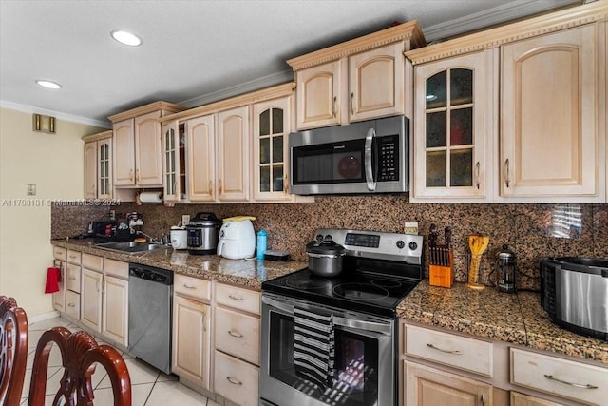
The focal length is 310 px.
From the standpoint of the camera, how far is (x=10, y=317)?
105cm

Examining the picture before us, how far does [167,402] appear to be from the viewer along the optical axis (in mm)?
2133

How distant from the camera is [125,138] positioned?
11.0 feet

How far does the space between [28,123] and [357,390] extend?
4.18 meters

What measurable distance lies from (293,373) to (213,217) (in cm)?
161

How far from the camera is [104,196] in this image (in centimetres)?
365

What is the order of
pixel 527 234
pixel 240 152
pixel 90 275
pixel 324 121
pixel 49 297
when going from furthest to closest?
pixel 49 297 → pixel 90 275 → pixel 240 152 → pixel 324 121 → pixel 527 234

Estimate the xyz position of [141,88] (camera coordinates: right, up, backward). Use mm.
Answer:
(-1494, 1045, -2877)

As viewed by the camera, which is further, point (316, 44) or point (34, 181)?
point (34, 181)

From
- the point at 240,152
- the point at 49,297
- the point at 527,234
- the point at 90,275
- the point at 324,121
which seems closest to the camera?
the point at 527,234

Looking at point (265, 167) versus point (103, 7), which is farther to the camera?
point (265, 167)

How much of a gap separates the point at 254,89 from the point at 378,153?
4.92ft

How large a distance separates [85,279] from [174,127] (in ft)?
5.94

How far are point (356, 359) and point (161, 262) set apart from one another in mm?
1618

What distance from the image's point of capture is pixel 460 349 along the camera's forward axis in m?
1.27

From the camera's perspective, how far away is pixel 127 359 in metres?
2.71

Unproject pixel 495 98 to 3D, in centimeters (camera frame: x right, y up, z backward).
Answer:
(92, 50, -151)

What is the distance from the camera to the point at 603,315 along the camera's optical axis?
3.51ft

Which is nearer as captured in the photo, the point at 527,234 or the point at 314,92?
the point at 527,234

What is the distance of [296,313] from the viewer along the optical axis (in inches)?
65.0

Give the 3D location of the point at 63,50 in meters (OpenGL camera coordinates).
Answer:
(-1.66, 1.05, -2.16)

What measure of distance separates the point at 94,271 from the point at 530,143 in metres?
3.57

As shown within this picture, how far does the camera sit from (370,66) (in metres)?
1.83
